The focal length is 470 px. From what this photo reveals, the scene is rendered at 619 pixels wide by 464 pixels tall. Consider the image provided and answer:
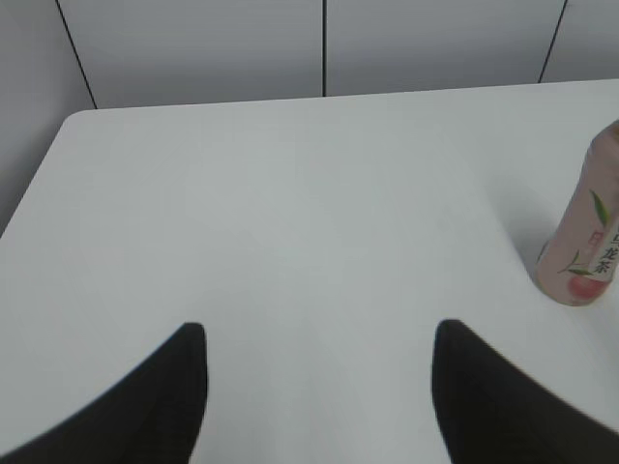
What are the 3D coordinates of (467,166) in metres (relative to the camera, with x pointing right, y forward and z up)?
(0.203, 0.612, 0.063)

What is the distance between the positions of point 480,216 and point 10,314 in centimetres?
49.6

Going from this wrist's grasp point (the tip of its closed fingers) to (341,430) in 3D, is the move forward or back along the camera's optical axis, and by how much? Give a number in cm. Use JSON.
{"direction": "forward", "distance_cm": 25.0}

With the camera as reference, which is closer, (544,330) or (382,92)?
(544,330)

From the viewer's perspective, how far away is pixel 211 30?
0.740 m

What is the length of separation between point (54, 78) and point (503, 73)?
0.713m

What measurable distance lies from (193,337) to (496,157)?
0.596 metres

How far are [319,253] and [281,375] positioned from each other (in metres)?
0.143

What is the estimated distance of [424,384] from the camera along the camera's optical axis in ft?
1.301

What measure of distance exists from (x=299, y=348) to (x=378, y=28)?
0.540m

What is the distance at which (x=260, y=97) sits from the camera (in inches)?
32.28

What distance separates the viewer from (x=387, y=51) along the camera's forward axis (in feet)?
2.551

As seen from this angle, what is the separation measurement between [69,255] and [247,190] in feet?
0.677

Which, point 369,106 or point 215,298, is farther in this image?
point 369,106

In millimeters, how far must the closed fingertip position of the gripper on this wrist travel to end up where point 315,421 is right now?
285

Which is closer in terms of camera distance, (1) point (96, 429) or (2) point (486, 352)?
(1) point (96, 429)

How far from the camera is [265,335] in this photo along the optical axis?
1.420 feet

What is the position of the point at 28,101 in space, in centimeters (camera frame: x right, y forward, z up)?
(-37.6, 64.4, 15.2)

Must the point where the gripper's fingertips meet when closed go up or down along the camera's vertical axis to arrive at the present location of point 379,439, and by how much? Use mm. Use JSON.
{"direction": "down", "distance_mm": 135}

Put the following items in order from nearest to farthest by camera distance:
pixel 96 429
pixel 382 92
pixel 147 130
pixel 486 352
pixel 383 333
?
pixel 96 429
pixel 486 352
pixel 383 333
pixel 147 130
pixel 382 92

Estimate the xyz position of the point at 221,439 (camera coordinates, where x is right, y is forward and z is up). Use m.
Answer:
(-0.068, 0.367, -0.171)

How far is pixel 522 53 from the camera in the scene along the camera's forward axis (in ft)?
2.604

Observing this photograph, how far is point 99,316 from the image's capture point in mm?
452

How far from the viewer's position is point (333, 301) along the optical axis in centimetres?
45.9

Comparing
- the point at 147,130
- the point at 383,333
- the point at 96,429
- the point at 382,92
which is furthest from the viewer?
the point at 382,92

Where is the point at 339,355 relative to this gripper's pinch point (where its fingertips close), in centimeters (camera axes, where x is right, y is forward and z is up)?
(2.4, 29.7, -8.7)

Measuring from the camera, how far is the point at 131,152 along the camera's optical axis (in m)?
0.646
